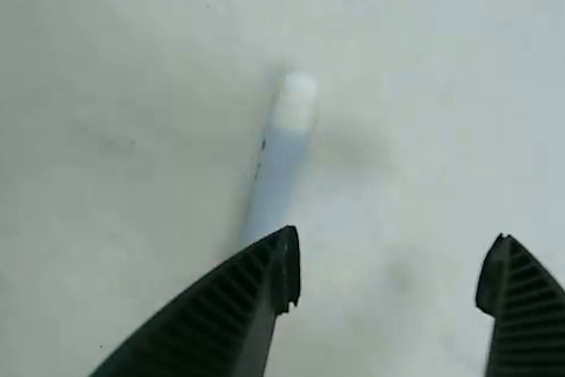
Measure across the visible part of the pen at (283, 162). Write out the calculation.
Actual size ≈ 1.3 cm
Endpoints: (259, 155), (299, 167)
Size in the image = √((299 − 259)² + (167 − 155)²) = 42 px
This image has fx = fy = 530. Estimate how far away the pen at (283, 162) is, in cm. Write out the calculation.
Depth = focal length × actual size / size in the image = 530 × 1.3 / 42 = 16.4 cm
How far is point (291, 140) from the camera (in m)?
0.160
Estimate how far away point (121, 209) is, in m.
0.171
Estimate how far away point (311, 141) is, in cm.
16.0
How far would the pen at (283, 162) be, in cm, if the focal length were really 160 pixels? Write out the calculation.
Depth = focal length × actual size / size in the image = 160 × 1.3 / 42 = 5.0 cm
